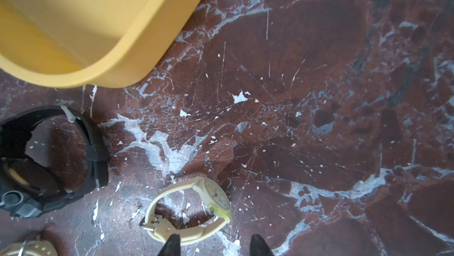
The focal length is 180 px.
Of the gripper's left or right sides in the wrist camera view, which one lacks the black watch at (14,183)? right
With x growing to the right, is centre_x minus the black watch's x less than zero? no
